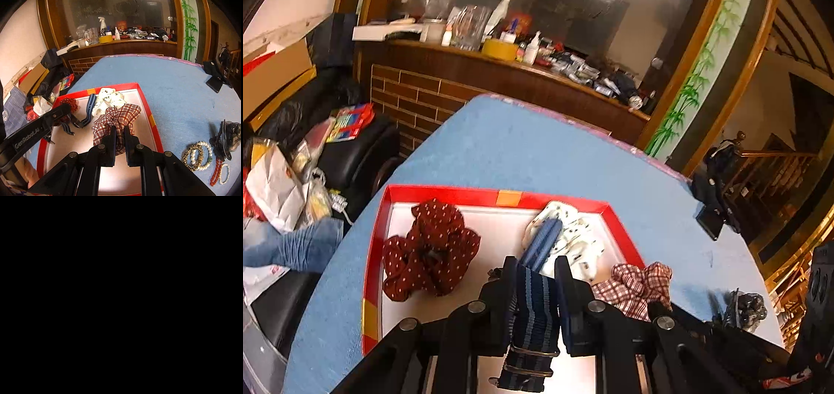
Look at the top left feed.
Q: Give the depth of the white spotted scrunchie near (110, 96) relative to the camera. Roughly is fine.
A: 0.22 m
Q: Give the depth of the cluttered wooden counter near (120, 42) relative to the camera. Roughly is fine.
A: 0.57 m
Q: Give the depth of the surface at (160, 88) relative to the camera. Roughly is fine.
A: 0.27 m
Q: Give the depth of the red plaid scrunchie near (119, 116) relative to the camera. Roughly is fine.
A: 0.13 m
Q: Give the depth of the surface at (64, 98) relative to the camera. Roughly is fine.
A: 0.24 m
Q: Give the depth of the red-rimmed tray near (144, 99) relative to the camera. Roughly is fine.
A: 0.21 m
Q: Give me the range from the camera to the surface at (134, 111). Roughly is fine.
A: 0.13 m
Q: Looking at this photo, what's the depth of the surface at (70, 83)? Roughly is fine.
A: 0.82 m
